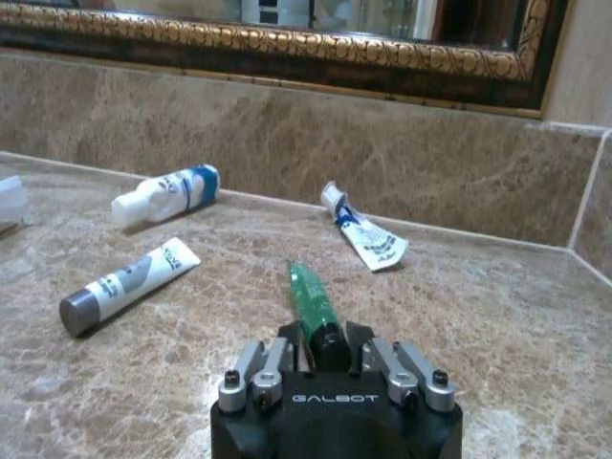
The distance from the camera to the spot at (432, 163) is 16.7 inches.
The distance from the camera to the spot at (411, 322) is 10.3 inches.
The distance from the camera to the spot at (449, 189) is 16.9 inches.
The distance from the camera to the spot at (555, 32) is 14.3 inches.
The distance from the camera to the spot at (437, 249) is 15.1 inches.
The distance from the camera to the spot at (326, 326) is 7.9 inches.
